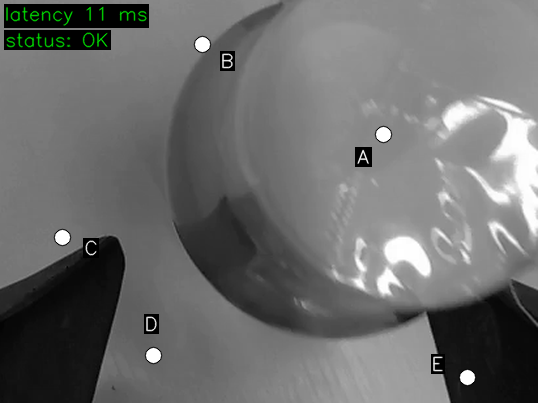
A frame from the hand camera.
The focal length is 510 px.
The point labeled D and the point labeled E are 12.9 centimeters apart.
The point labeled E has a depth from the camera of 11.8 centimeters.
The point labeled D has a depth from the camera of 20.5 centimeters.
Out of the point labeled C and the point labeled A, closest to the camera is the point labeled A.
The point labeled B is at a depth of 21.8 centimeters.
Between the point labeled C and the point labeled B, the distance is 9.9 centimeters.
